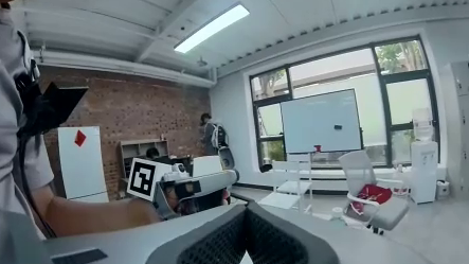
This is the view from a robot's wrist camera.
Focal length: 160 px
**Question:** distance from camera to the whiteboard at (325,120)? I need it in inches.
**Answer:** approximately 88.4 in

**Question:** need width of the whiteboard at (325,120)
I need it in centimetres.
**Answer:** approximately 114.6 cm

